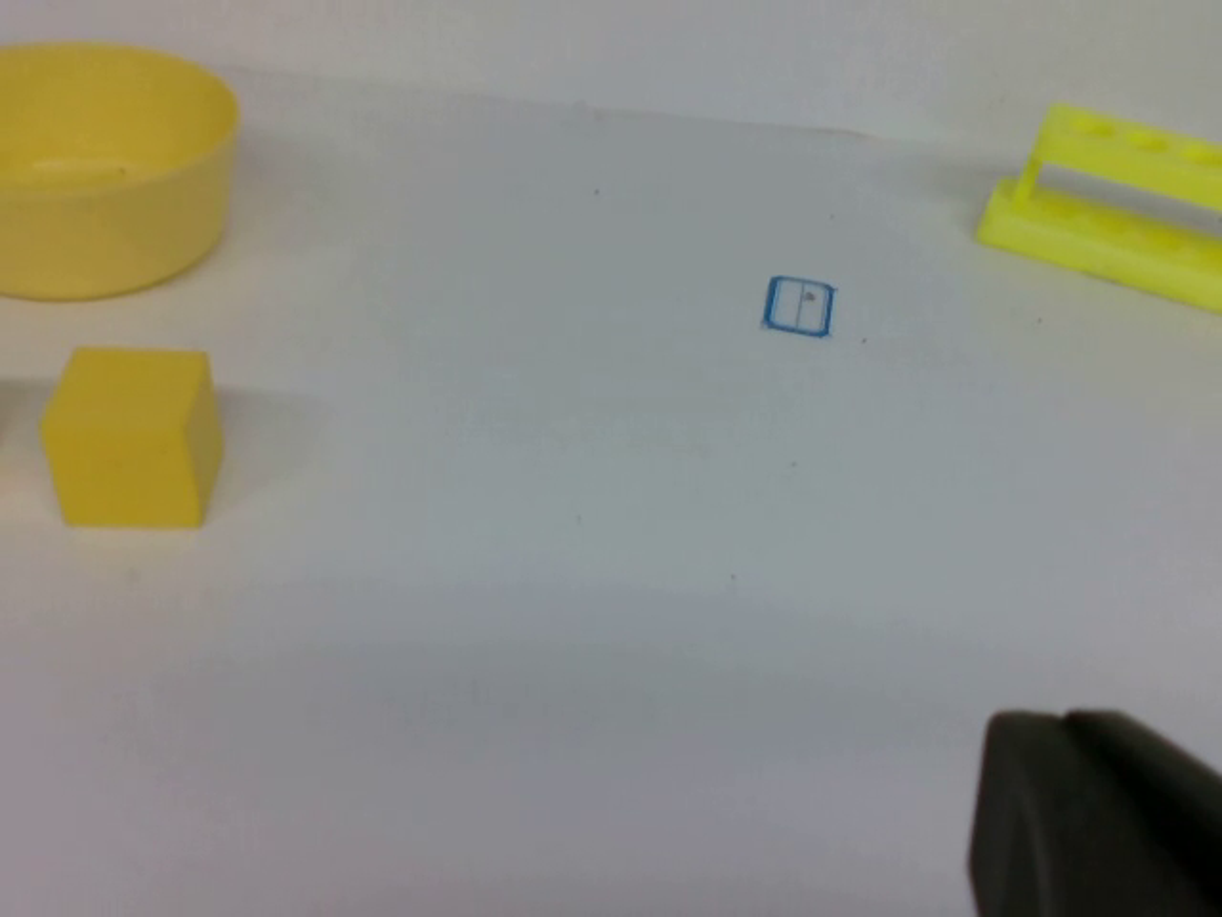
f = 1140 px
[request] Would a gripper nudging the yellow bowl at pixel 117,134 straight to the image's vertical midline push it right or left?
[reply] right
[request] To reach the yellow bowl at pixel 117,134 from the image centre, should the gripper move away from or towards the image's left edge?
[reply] towards
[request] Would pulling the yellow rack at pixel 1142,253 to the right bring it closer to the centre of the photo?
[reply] no
